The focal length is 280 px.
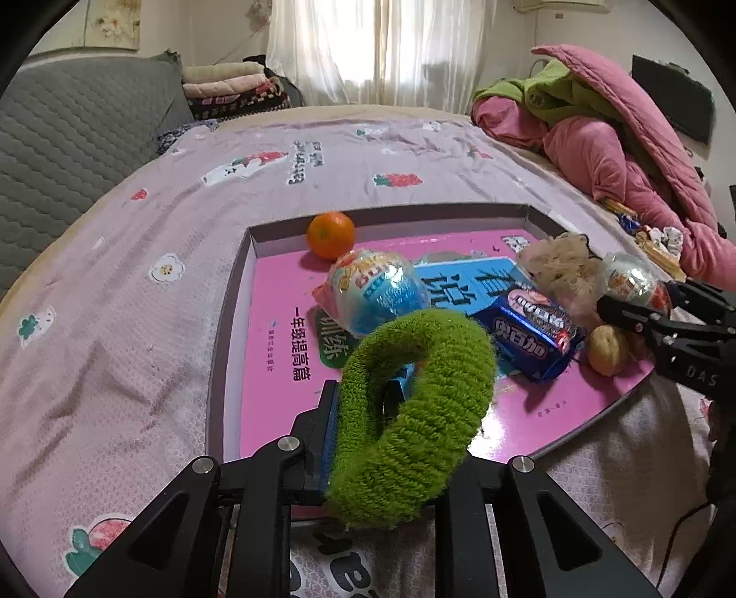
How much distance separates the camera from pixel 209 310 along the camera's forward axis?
0.625ft

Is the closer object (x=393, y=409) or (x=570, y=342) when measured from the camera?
(x=393, y=409)

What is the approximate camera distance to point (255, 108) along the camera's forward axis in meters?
1.30

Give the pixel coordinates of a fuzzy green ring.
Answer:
(414, 414)

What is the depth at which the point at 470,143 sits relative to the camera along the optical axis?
557 millimetres

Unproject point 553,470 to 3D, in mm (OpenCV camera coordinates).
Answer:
(98, 80, 106)

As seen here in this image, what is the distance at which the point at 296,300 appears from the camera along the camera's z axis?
20.0 cm

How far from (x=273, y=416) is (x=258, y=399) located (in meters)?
0.01

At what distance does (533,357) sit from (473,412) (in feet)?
0.33

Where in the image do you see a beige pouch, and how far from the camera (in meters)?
(561, 267), 0.167 meters

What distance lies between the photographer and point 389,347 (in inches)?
3.78

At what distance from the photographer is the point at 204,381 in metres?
0.15

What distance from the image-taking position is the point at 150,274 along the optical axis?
211 millimetres

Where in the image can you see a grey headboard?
(69, 138)

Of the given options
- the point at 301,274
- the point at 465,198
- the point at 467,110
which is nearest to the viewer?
the point at 301,274

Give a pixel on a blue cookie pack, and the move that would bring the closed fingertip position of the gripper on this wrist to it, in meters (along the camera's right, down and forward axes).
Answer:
[534, 334], offset (0.091, -0.025, 0.001)

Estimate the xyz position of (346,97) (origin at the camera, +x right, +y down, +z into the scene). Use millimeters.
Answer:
(-153, -1967, 2012)

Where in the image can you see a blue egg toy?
[377,290]

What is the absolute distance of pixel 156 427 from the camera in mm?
129

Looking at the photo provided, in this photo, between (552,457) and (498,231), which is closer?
(552,457)

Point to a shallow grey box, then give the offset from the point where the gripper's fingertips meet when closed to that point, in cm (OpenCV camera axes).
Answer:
(230, 295), offset (-8.5, -4.8, 3.8)

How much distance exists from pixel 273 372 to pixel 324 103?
2.67m

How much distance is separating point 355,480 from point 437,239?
239mm
